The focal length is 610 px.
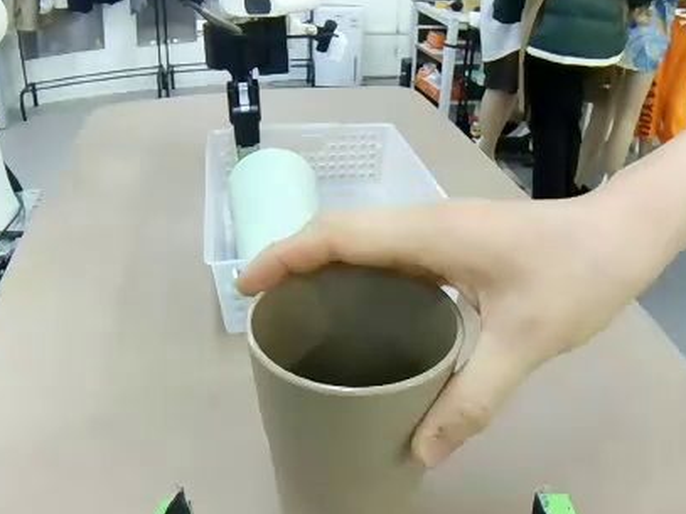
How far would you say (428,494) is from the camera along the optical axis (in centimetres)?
35.0

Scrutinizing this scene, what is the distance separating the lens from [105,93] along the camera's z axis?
12.568ft

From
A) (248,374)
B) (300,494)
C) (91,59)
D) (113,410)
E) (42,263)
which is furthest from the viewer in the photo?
(91,59)

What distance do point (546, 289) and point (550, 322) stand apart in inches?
0.46

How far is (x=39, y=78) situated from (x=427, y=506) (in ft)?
13.600

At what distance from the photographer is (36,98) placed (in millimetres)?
3721

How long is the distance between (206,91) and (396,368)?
390.3 cm

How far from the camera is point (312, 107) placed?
1001 millimetres

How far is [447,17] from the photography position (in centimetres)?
296.0

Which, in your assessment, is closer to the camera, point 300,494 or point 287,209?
point 300,494

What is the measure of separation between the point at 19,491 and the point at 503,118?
8.269 feet

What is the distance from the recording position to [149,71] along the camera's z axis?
3.829 meters

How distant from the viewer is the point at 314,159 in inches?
27.31

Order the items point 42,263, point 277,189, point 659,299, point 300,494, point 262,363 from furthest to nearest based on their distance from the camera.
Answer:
point 659,299, point 42,263, point 277,189, point 300,494, point 262,363

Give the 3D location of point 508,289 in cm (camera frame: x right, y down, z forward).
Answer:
(5.7, 1.1, 20.8)

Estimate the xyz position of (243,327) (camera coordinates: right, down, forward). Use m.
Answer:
(-0.079, 0.055, 0.481)

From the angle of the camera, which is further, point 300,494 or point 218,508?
point 218,508

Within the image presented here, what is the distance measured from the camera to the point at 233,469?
364 mm

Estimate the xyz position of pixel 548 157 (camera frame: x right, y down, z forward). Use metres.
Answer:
(0.741, -0.373, 2.129)

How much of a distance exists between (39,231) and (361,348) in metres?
0.500

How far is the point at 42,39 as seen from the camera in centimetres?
352.7

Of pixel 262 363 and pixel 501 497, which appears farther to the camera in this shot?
pixel 501 497

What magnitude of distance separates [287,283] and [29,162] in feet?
10.303
